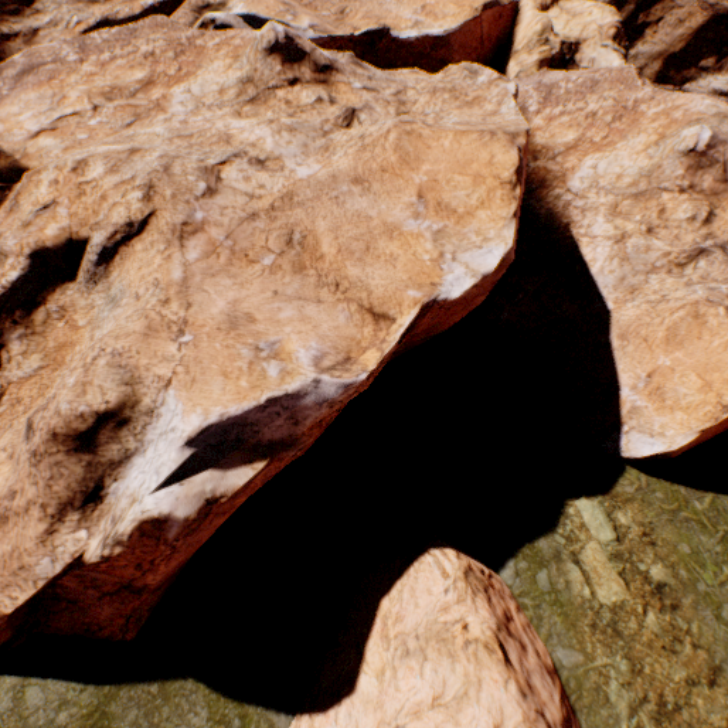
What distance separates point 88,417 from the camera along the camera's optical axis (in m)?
12.6

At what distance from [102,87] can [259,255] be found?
2122 cm

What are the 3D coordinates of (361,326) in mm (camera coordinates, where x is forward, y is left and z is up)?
(16632, 154, 1323)

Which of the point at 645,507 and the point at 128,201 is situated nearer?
the point at 128,201

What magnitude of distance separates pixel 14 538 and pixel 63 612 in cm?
279

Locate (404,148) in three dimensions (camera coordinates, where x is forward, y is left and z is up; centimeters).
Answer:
(2210, -178, 1007)

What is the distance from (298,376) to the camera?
1430 cm

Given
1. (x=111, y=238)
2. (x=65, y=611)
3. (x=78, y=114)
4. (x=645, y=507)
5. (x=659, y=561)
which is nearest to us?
(x=65, y=611)

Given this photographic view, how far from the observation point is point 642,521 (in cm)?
2074

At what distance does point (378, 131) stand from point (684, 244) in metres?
18.7

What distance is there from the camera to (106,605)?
41.8 feet

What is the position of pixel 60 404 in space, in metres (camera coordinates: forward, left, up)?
(12.72, 8.94, -1.20)

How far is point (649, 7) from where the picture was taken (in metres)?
50.9

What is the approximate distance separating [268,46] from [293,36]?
1.93 meters

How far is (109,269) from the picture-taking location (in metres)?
17.9

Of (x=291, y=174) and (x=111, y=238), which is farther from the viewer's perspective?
(x=291, y=174)

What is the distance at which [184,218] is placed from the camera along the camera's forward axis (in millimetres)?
18613

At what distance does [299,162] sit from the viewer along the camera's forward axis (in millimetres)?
23005

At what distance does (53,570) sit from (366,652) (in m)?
9.54

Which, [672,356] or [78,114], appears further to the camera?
[78,114]

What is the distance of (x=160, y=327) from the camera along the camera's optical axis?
14.3 metres

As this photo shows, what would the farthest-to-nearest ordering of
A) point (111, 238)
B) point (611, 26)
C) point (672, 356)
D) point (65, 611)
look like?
point (611, 26)
point (672, 356)
point (111, 238)
point (65, 611)

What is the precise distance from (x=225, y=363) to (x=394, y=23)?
133 feet
